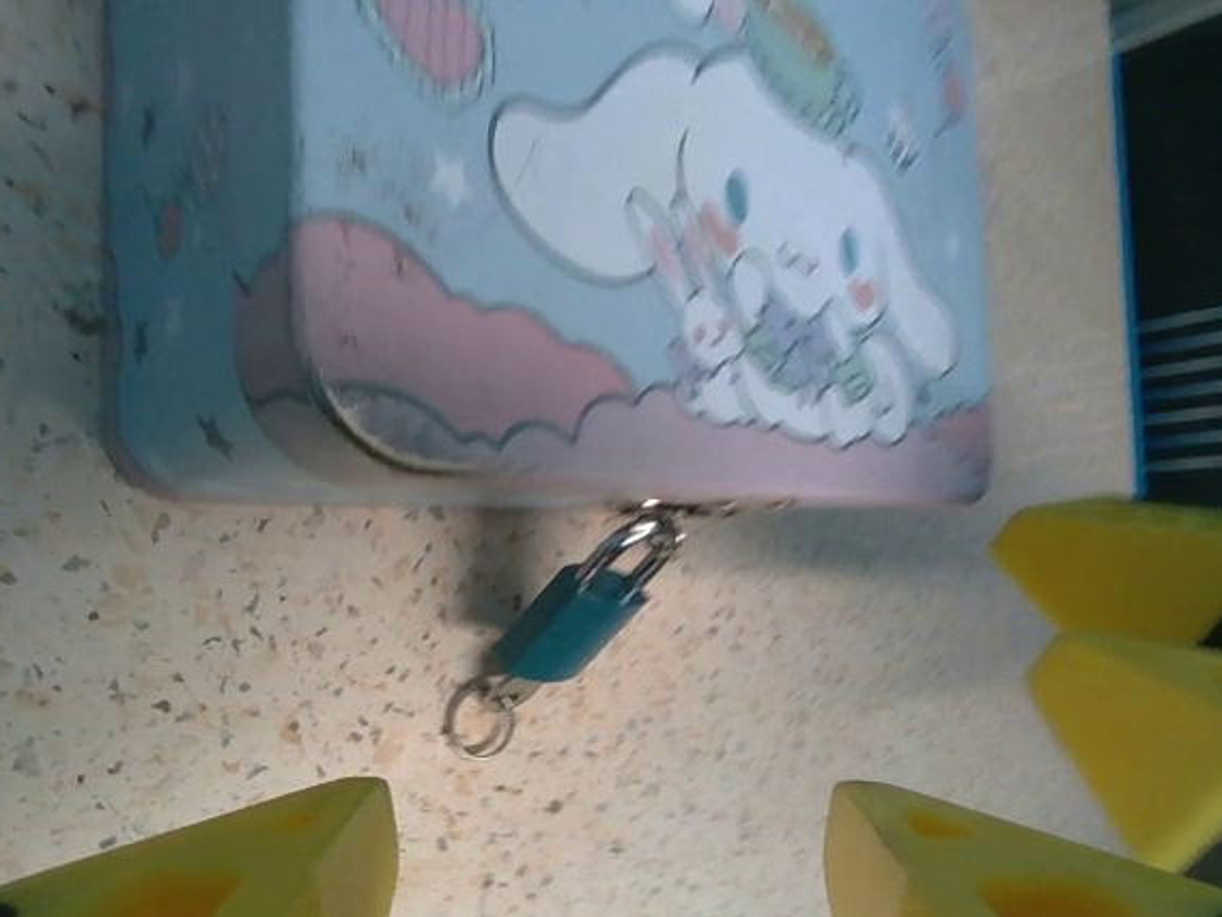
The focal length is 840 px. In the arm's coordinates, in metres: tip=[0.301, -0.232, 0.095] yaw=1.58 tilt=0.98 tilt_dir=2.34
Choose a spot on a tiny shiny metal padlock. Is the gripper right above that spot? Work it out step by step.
Tiny shiny metal padlock: pixel (590, 601)
Where the gripper would land: (276, 749)
Error right in the image ≈ 0.045 m
Error up in the image ≈ 0.027 m
Image right, in the arm's axes = (cos(yaw), sin(yaw)) = (cos(1.58), sin(1.58)) = (-0.009, 1.000)
Image up, in the arm's axes = (-sin(yaw), cos(yaw)) = (-1.000, -0.009)
Move = error right × image right + error up × image up = 0.045 × (-0.009, 1.000) + 0.027 × (-1.000, -0.009) = (-0.027, 0.045) m
Goal = tip + move = (0.301, -0.232) + (-0.027, 0.045) = (0.274, -0.187) m
Length of the move = √((-0.027)² + 0.045²) = 0.052 m
Lined up (within 0.02 m)? 0.052 ≥ 0.02, so no
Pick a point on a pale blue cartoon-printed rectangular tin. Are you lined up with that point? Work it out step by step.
Pale blue cartoon-printed rectangular tin: pixel (448, 248)
Where the gripper would land: (276, 749)
Error right in the image ≈ -0.019 m (measured parallel to the ground, though from here the point appears right of the landing spot)
Error up in the image ≈ 0.062 m
Image right, in the arm's axes = (cos(yaw), sin(yaw)) = (cos(1.58), sin(1.58)) = (-0.009, 1.000)
Image up, in the arm's axes = (-sin(yaw), cos(yaw)) = (-1.000, -0.009)
Move = error right × image right + error up × image up = -0.019 × (-0.009, 1.000) + 0.062 × (-1.000, -0.009) = (-0.062, -0.020) m
Goal = tip + move = (0.301, -0.232) + (-0.062, -0.020) = (0.239, -0.252) m
Length of the move = √((-0.062)² + (-0.020)²) = 0.065 m
Lined up (within 0.02 m)? 0.065 ≥ 0.02, so no
